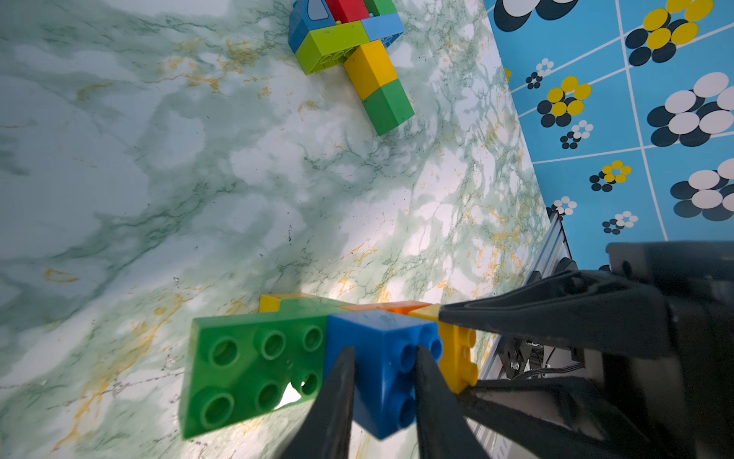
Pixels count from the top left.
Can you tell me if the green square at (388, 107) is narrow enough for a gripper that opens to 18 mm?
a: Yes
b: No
b
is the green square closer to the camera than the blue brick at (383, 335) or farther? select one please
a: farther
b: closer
a
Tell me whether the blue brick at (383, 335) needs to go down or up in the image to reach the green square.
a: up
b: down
a
